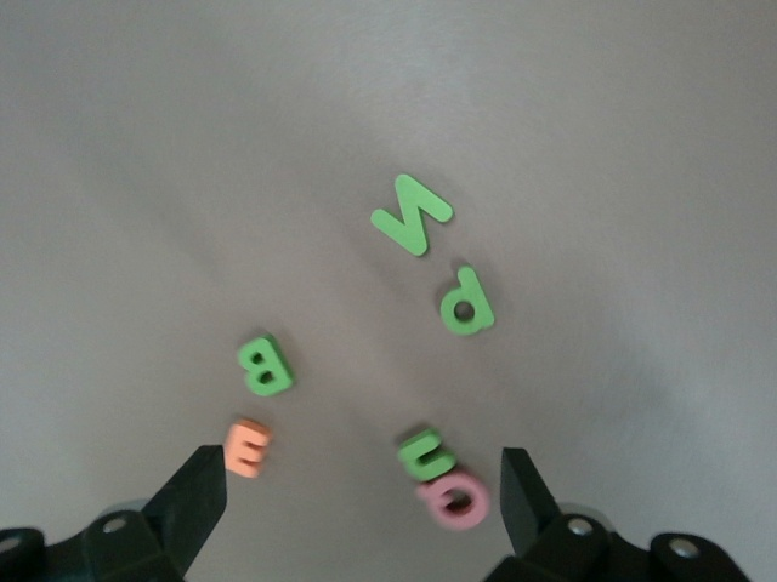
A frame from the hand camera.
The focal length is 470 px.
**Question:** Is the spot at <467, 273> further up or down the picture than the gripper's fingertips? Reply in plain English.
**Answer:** In the picture, the spot at <467, 273> appears further up.

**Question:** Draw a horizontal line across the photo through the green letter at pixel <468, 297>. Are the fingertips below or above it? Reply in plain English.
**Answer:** The fingertips appear below the green letter at pixel <468, 297> in the photo.

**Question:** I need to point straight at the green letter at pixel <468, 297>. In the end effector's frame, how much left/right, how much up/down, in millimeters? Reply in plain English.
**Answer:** To center the green letter at pixel <468, 297> on the tool axis, the gripper moves 48 millimeters right and 55 millimeters up.

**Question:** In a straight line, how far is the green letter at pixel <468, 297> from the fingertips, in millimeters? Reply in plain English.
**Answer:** The gap from the gripper tips to the green letter at pixel <468, 297> is around 105 millimeters.

